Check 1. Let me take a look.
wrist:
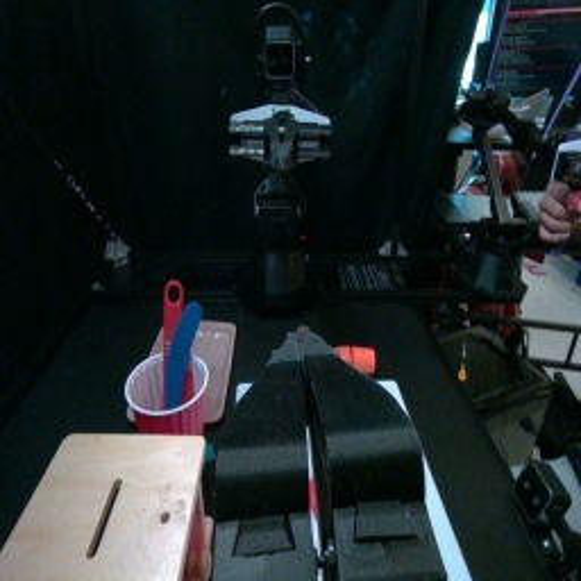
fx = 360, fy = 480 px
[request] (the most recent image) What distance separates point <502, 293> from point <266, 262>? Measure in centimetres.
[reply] 46.0 cm
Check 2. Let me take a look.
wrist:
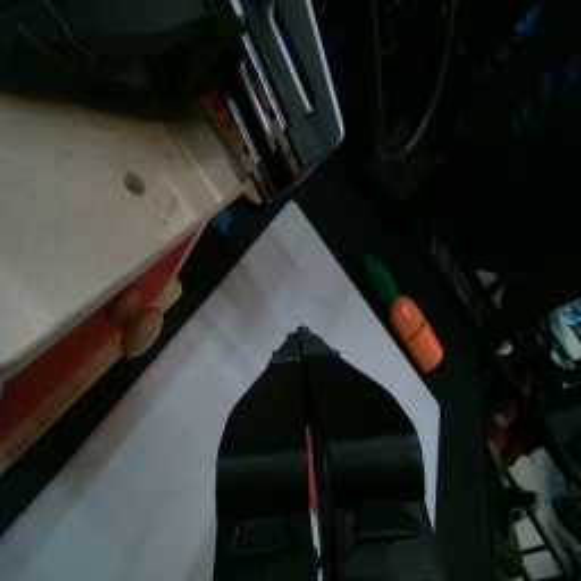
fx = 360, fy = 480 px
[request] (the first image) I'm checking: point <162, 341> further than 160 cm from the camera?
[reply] no
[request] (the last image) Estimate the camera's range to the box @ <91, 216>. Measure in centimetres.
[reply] 12.2 cm
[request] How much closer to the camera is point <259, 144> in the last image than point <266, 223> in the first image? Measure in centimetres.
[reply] 46.1 cm
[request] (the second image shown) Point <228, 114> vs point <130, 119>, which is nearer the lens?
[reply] point <130, 119>
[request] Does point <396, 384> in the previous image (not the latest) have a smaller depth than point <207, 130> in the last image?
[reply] no
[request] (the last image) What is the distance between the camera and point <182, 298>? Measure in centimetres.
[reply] 26.6 cm
